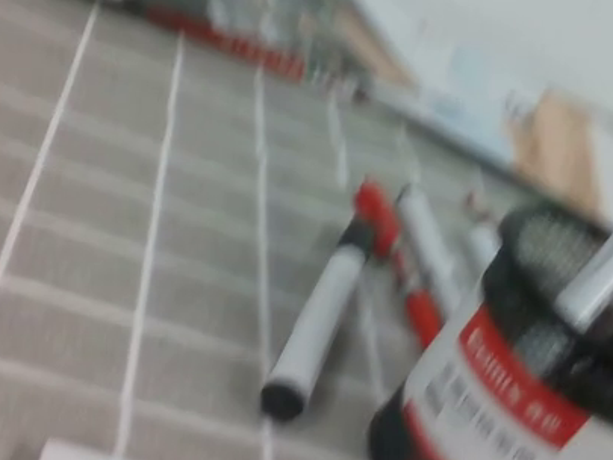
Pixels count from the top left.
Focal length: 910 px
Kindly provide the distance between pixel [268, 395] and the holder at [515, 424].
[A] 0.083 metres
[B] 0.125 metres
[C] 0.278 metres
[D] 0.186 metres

[A] 0.083 metres

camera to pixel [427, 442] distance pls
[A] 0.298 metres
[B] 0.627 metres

[A] 0.298 metres

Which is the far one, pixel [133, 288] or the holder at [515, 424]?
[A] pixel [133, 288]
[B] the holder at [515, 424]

[A] pixel [133, 288]

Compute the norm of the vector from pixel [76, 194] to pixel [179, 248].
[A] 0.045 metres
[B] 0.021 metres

[A] 0.045 metres

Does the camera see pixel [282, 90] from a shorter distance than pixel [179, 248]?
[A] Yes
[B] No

[B] No

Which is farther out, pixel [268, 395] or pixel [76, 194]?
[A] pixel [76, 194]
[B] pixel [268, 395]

[A] pixel [76, 194]

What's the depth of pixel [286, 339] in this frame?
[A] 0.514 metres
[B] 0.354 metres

[B] 0.354 metres

